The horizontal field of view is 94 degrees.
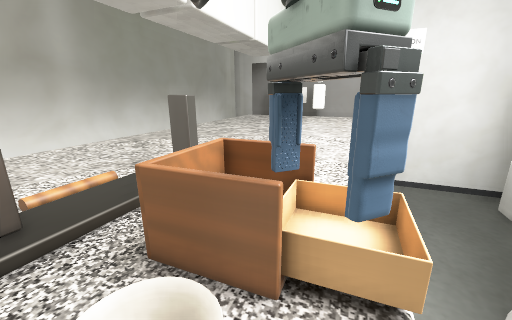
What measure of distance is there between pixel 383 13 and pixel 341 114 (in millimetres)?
2336

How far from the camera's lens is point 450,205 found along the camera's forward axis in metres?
2.522

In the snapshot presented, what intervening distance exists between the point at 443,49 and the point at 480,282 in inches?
91.28

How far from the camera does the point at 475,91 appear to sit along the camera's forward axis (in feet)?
8.417

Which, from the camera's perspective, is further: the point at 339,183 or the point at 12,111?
the point at 12,111

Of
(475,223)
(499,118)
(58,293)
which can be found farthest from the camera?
(499,118)

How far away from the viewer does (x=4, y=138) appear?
1297mm

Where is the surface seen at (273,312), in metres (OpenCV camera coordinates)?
(0.017, 0.151, 0.238)

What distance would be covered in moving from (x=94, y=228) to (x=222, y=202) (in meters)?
0.269

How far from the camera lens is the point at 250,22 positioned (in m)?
1.664

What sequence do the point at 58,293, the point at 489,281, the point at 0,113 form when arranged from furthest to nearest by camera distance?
1. the point at 489,281
2. the point at 0,113
3. the point at 58,293

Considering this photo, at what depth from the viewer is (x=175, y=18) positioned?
1267 millimetres

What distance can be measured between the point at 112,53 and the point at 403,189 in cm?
332.0

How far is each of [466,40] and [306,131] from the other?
7.962 ft

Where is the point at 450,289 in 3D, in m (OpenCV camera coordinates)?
(1.163, 0.774, 1.437)

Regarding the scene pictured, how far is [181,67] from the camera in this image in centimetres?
251.0

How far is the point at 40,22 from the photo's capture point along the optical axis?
139.2 centimetres

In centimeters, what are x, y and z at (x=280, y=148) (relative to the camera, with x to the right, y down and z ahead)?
(2.3, -1.1, 23.1)

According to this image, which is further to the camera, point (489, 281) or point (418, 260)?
point (489, 281)

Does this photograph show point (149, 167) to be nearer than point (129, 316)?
No

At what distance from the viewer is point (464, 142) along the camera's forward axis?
270.8 cm

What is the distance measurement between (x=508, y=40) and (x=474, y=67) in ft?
1.074

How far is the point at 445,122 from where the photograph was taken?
2731mm
